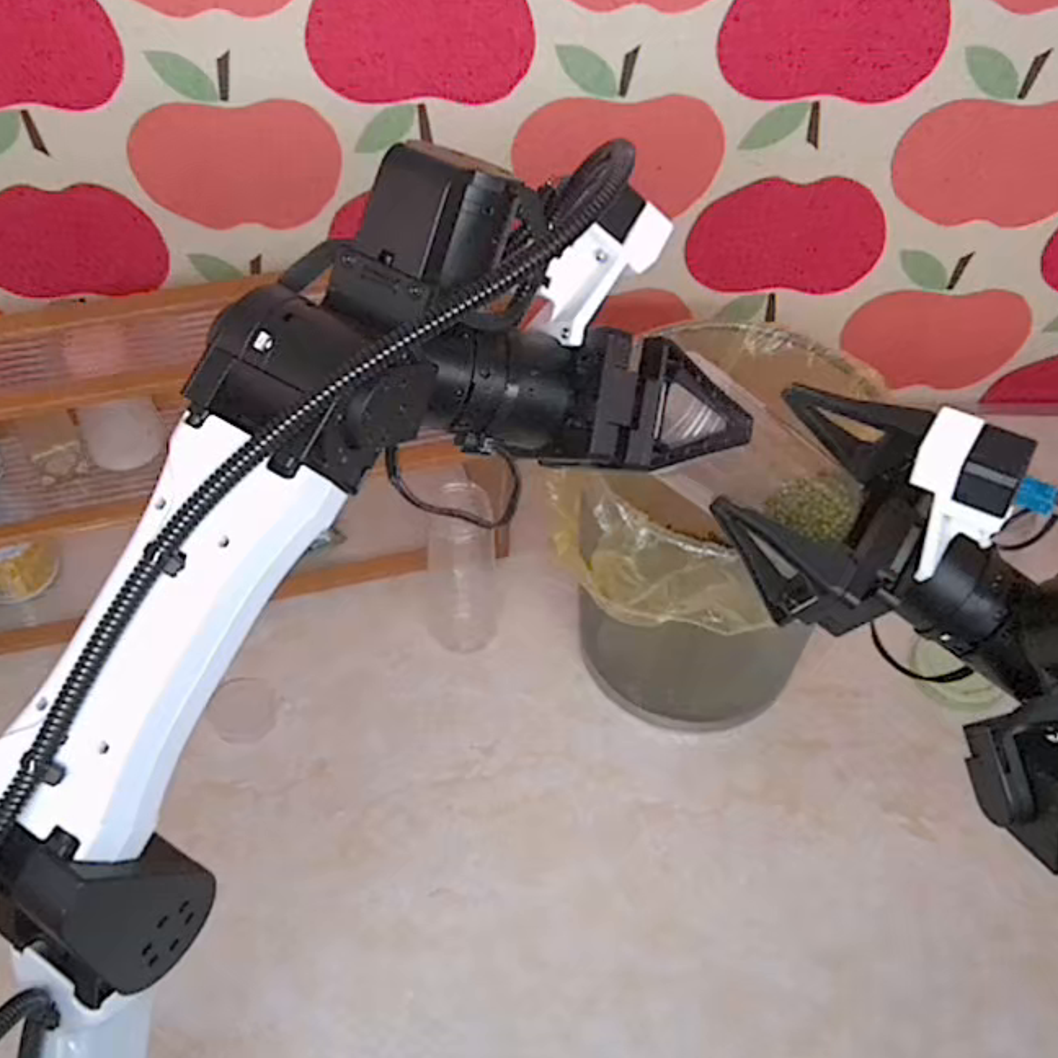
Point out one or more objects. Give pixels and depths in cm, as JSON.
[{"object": "metal mesh trash bin", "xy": [662, 673], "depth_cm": 100.0}]
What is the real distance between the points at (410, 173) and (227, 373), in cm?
11.6
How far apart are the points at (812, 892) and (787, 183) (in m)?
0.62
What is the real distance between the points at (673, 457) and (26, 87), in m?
0.71
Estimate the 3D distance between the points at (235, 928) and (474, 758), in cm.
22.8
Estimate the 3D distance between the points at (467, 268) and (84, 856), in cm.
29.1
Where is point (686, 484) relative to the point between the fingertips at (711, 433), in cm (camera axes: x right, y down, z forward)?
-1.3, 2.7, -0.1
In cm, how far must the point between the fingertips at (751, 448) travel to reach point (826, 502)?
5.9
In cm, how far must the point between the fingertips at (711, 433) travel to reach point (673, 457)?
7.3
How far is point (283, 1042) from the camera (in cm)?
84.4
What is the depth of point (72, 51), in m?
0.98
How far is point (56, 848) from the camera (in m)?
0.46
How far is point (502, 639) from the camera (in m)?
1.06
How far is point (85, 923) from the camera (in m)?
0.46
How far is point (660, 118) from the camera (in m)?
1.03
